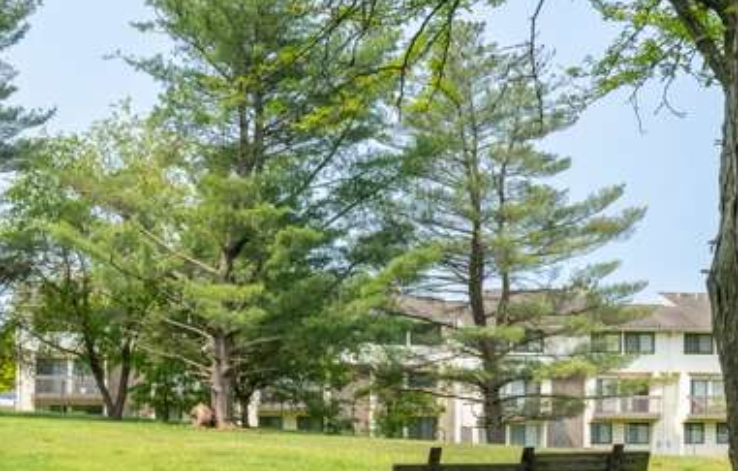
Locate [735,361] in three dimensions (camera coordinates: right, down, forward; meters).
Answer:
(2.20, 0.76, 7.10)

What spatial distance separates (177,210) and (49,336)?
59.3 ft

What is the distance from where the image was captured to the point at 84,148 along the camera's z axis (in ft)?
151

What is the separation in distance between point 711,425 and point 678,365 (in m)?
3.90

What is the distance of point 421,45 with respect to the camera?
9.74m

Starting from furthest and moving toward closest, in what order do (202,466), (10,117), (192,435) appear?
(10,117) > (192,435) > (202,466)

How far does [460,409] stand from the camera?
215 feet

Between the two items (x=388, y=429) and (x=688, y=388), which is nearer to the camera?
(x=388, y=429)

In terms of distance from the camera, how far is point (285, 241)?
33.7 metres

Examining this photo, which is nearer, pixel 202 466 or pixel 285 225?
pixel 202 466

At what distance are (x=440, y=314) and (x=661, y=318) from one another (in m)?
23.5

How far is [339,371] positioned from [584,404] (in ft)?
30.4

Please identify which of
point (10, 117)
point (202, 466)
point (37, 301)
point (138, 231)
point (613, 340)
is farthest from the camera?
point (613, 340)

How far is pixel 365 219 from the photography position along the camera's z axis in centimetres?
3855

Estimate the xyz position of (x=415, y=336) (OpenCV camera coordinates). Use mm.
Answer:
(1722, 3750, 43476)

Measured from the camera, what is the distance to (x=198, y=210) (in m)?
32.9

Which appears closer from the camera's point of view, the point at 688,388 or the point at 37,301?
the point at 37,301

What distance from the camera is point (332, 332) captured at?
33.8m

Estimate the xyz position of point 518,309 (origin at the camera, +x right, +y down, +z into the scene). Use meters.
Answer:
(5.49, 2.72, 43.32)

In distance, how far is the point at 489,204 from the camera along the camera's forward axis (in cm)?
4289

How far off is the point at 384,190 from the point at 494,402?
384 inches

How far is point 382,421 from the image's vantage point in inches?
1948

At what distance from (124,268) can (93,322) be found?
13.2 m
